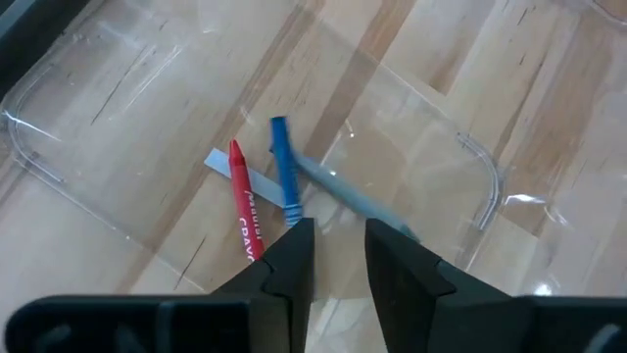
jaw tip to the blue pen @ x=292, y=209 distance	5.2 cm
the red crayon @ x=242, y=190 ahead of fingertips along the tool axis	4.2 cm
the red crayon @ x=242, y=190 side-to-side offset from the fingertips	left 4.5 cm
